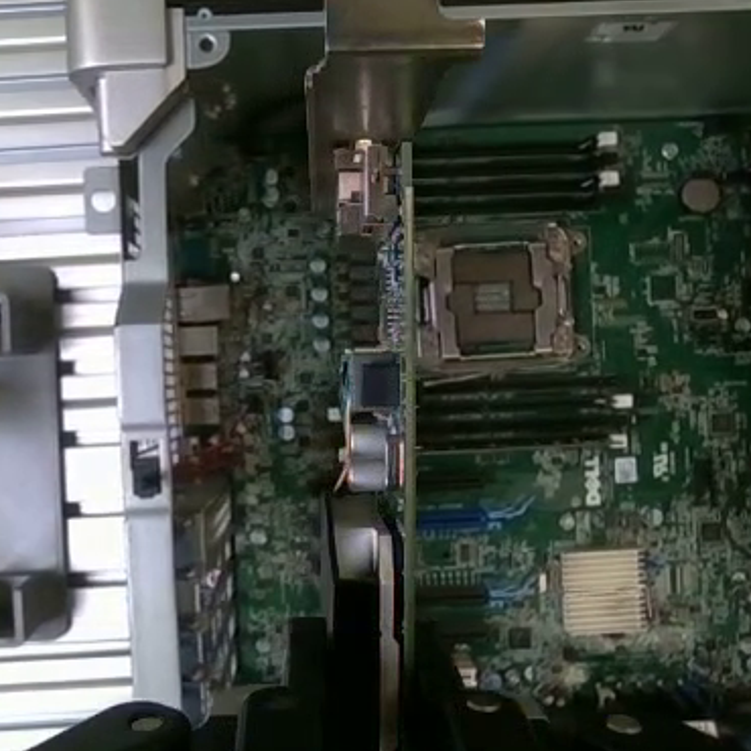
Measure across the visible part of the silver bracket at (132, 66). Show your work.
True size ≈ 4.0 cm
Edges: (70, 66), (185, 66)
Apparent size = 185 - 70 = 115 px
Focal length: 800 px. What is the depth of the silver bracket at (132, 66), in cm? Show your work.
Distance from the camera = focal length × true size / apparent size = 800 × 4.0 / 115 = 27.8 cm
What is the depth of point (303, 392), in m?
0.42
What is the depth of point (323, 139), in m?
0.18
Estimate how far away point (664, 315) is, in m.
0.42
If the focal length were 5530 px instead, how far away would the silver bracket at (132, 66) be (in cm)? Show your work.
Distance from the camera = focal length × true size / apparent size = 5530 × 4.0 / 115 = 192.3 cm
